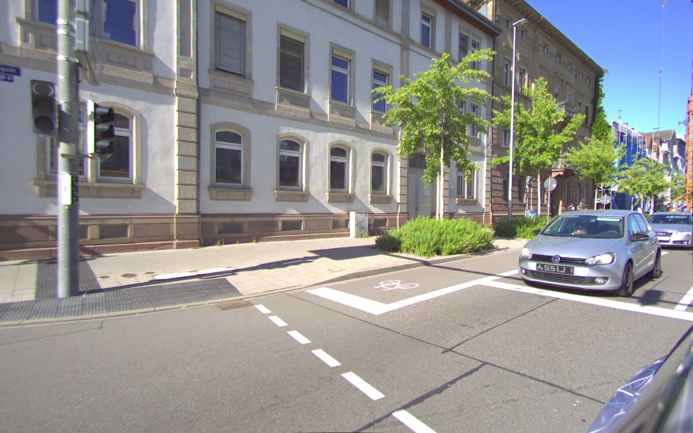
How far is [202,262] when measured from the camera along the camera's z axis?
8.77 m

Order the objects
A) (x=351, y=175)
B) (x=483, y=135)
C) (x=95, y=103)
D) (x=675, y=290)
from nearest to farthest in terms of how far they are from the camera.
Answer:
(x=95, y=103) < (x=675, y=290) < (x=351, y=175) < (x=483, y=135)

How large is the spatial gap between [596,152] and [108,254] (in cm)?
2810

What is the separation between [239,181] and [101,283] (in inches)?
248

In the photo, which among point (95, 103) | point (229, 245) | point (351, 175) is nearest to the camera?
point (95, 103)

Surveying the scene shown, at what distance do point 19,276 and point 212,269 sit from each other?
138 inches

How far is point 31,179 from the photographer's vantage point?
866cm

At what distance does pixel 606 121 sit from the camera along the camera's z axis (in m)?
35.4

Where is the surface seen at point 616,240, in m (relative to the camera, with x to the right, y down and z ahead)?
(4.82, 0.48, 6.28)

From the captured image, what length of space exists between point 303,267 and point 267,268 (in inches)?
32.2

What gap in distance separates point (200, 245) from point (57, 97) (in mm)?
5996

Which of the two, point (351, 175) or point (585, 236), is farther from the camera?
point (351, 175)

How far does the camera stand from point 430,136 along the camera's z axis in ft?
42.8

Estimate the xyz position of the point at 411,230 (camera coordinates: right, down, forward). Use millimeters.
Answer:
(2309, 560, 11832)

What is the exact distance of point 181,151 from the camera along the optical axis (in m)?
10.7

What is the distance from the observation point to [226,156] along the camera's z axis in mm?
12099

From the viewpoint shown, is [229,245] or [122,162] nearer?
[122,162]

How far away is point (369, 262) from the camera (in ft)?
29.3

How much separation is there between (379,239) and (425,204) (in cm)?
820

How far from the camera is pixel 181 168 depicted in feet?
35.3

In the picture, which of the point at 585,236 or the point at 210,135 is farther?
the point at 210,135

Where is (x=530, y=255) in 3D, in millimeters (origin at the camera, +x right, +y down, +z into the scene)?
(3626, 804, 6907)

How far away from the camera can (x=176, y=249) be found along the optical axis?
10414 millimetres
